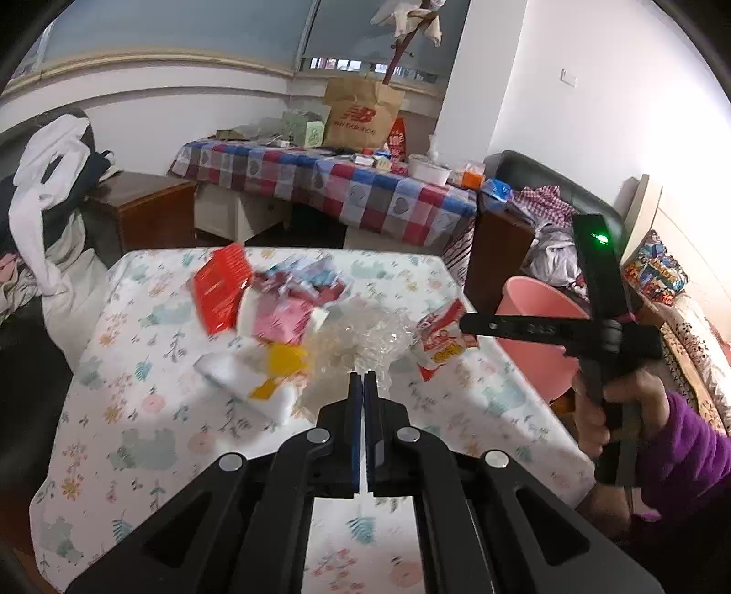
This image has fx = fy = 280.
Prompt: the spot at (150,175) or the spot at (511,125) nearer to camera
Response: The spot at (150,175).

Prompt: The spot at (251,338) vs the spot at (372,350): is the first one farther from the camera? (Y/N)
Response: Y.

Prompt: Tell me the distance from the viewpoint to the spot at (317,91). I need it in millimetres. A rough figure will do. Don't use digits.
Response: One thousand three hundred thirty-three millimetres.

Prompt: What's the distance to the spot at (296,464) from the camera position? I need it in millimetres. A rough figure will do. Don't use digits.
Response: Sixty-five millimetres.

